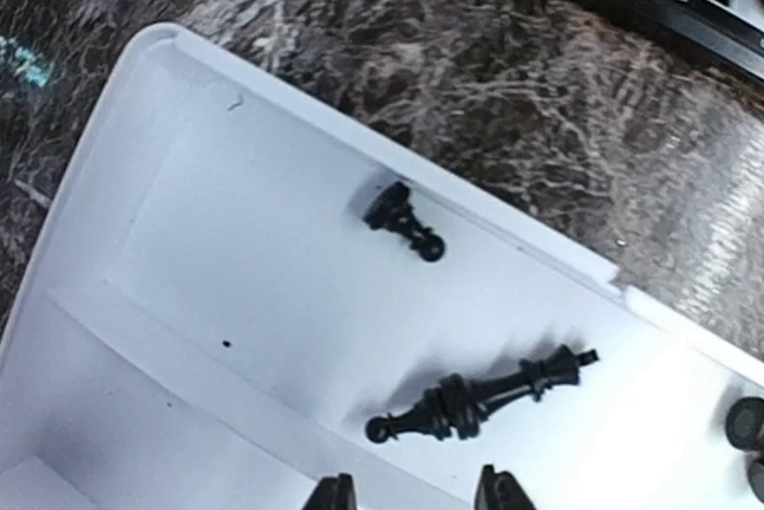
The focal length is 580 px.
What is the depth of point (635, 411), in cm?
15.9
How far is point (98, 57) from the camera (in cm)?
18.0
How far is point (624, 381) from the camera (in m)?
0.160
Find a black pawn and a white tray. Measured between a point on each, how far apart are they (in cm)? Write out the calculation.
Black pawn: pixel (389, 215), depth ≈ 15.5 cm
White tray: pixel (146, 455), depth ≈ 16.8 cm
Gap across the image ≈ 11.7 cm
Depth gap = 16.8 - 15.5 = 1.3 cm
Distance = sqrt(gap across the image^2 + depth gap^2) = sqrt(11.7^2 + 1.3^2) = 11.8 cm
